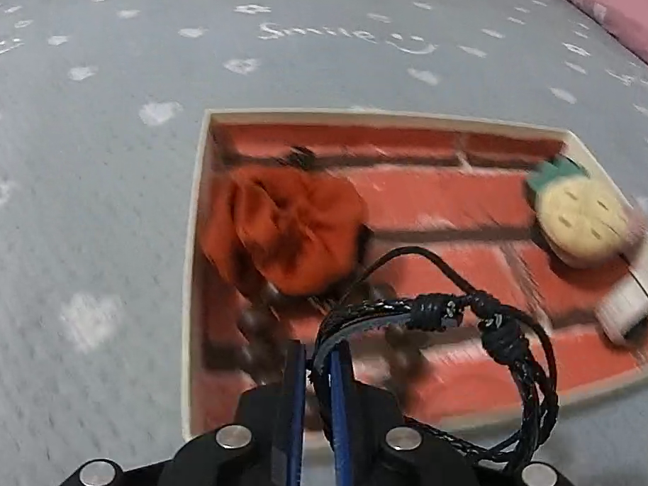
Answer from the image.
In reality, the orange scrunchie seen at column 287, row 227 is 7.4 cm wide.
The z-distance from the camera to the orange scrunchie seen at column 287, row 227 is 20.4 cm.
